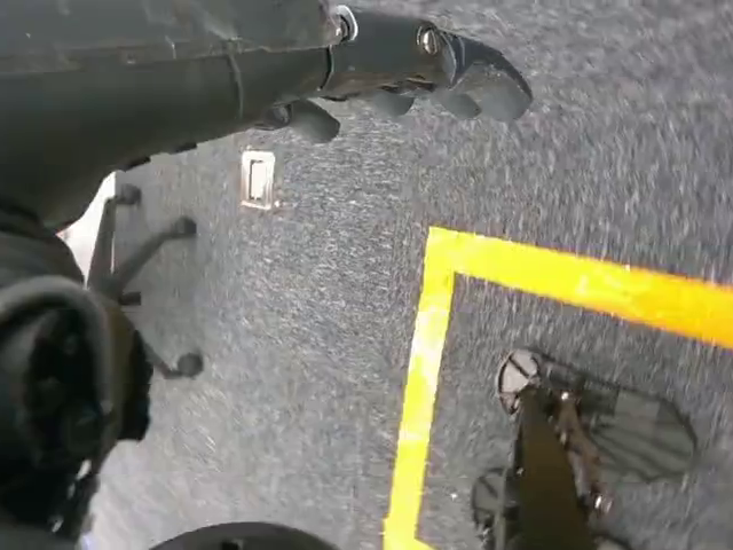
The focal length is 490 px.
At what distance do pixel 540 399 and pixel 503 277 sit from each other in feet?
0.523

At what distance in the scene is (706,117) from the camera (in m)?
0.446

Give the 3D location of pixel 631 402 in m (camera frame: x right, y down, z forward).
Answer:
(0.283, 0.137, 0.498)

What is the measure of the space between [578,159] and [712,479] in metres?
0.362

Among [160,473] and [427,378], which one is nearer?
[427,378]

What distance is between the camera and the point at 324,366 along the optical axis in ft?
2.737

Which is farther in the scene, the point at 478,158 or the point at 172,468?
the point at 172,468

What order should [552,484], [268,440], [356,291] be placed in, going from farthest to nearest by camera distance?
[268,440], [356,291], [552,484]

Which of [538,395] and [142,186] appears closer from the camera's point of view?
[538,395]

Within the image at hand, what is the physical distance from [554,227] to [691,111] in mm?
177

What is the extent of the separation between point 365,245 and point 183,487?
31.70 inches

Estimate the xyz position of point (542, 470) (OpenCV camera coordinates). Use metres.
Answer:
(0.138, 0.154, 0.372)

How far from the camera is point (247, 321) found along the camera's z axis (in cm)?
96.9

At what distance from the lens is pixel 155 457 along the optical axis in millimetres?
1250

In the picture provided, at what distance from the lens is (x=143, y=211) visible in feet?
3.912

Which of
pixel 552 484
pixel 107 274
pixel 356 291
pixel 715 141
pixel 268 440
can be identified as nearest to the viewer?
pixel 552 484

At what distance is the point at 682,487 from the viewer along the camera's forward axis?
47.9 centimetres

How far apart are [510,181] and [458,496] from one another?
0.436 m

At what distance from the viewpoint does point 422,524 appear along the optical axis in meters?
0.722

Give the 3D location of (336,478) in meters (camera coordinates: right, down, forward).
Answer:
(-0.050, 0.345, 0.837)

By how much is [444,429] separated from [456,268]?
8.95 inches

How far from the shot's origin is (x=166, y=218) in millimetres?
1131

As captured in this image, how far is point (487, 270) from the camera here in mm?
619
